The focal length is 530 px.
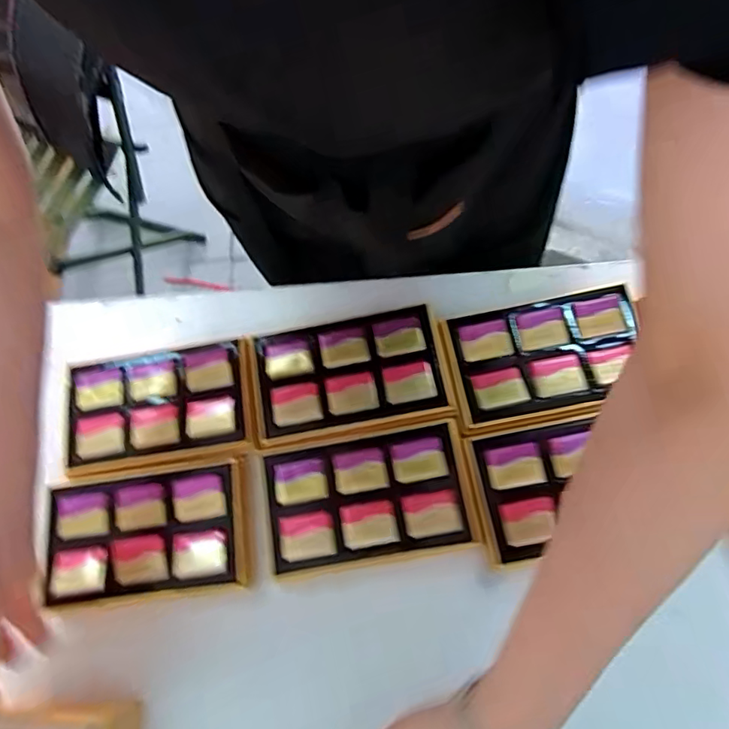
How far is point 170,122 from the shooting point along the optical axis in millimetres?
1073

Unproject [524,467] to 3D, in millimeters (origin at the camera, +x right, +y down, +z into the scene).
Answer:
(127, 82, 422)

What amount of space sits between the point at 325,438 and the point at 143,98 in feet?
2.940

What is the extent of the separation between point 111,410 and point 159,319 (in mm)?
105

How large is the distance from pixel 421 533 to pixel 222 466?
0.562ft

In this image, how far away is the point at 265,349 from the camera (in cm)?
47.4

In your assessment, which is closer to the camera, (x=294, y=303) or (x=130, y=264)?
(x=294, y=303)

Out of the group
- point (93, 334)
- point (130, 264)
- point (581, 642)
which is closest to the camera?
point (581, 642)

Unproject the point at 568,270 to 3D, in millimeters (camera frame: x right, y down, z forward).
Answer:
(194, -90, 505)

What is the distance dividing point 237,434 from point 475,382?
8.14 inches

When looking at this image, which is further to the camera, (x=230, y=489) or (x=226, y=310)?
(x=226, y=310)

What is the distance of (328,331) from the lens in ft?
1.568

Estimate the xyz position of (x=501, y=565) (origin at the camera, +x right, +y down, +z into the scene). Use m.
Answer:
(0.104, 0.152, 0.402)

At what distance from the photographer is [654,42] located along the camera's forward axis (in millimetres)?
231

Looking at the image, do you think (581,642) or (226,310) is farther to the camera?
(226,310)

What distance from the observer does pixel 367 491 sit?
42.8cm

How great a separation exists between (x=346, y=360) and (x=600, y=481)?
24.9 centimetres

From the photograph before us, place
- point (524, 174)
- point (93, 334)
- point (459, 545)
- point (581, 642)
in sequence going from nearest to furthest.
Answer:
point (581, 642) < point (459, 545) < point (524, 174) < point (93, 334)

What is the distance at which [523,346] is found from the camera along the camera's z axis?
45.9 cm

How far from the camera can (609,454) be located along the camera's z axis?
26.0cm

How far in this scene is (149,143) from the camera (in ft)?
3.580

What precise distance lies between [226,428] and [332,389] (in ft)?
0.314

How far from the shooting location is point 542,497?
16.35 inches
